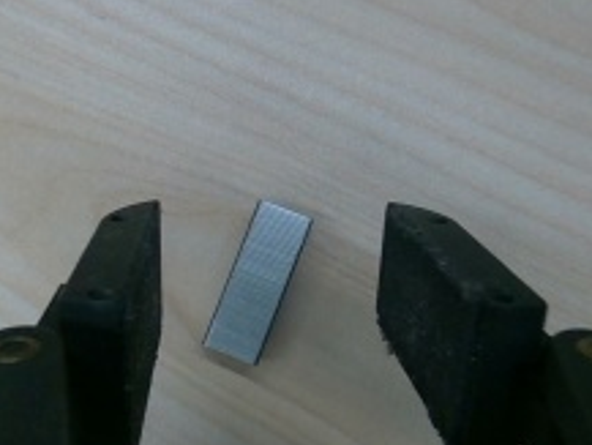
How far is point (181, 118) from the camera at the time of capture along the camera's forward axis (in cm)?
14.1

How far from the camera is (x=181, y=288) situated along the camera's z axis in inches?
5.39

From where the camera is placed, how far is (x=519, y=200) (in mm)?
146

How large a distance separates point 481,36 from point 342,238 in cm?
6.0

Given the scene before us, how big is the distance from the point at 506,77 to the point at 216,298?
87 mm

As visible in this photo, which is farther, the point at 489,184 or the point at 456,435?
the point at 489,184

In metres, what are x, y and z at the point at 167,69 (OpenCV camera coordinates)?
(-0.032, -0.038, 0.142)

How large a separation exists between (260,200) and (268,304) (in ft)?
0.075

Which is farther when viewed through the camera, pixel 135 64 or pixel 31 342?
pixel 135 64

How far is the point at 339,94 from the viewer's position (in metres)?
0.145

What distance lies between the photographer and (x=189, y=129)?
14.1cm

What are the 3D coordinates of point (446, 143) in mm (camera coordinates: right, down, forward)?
(35, -19, 146)

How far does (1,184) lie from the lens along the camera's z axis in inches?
5.35

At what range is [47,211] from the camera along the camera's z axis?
0.136 m

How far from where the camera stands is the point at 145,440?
0.133m

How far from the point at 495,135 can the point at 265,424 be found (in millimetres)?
86

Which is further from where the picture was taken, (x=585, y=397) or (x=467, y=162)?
(x=467, y=162)

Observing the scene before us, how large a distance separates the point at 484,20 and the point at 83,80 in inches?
3.90

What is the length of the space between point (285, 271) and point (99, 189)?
49 millimetres

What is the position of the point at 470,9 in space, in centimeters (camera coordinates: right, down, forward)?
(4.2, -5.2, 15.0)

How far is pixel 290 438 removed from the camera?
13.6cm
